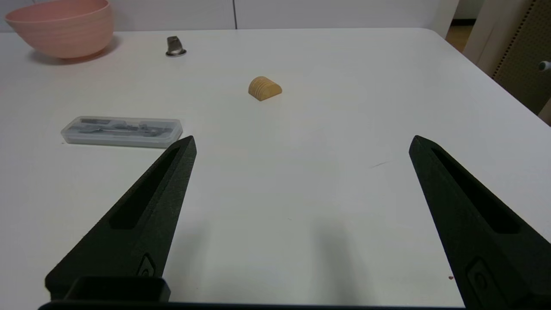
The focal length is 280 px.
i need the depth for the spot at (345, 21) 56.1 centimeters.
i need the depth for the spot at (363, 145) 29.4 centimeters.
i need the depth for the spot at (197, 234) 21.8 centimeters.
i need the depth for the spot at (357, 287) 18.5 centimeters.
